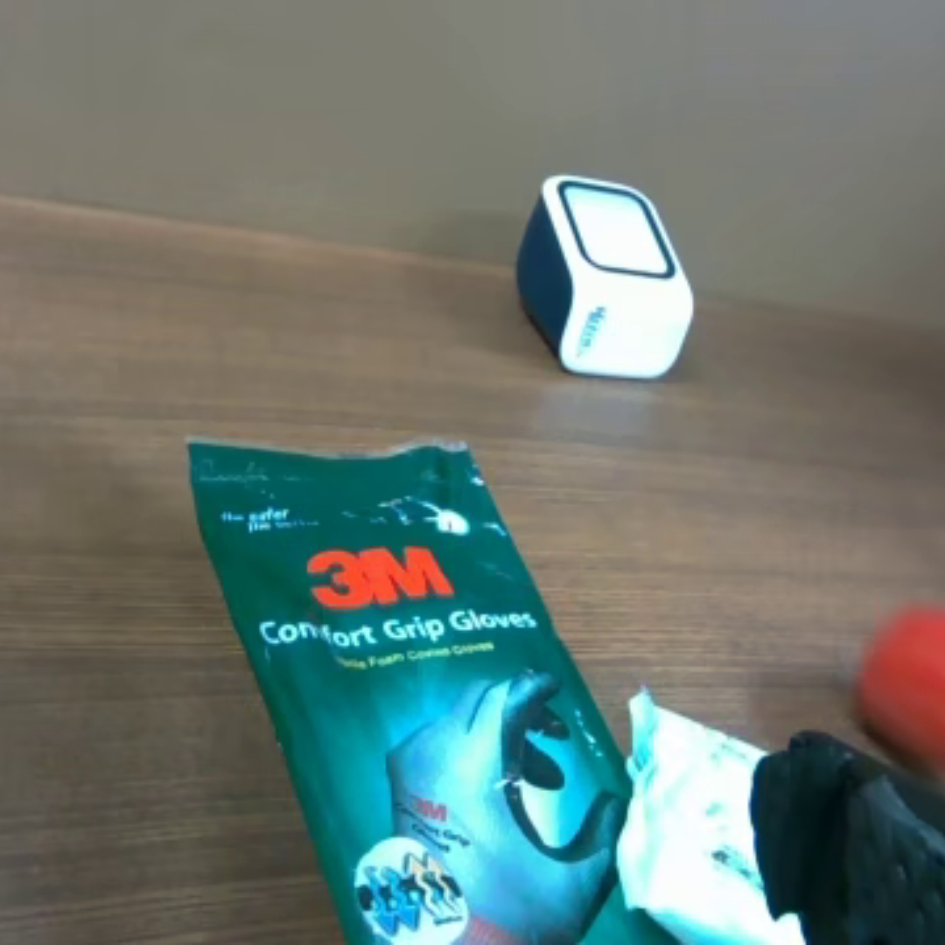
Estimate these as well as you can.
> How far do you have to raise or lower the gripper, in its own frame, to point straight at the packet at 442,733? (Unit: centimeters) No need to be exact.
Down: 13 centimeters
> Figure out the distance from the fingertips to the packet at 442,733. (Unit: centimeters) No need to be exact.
Roughly 20 centimeters
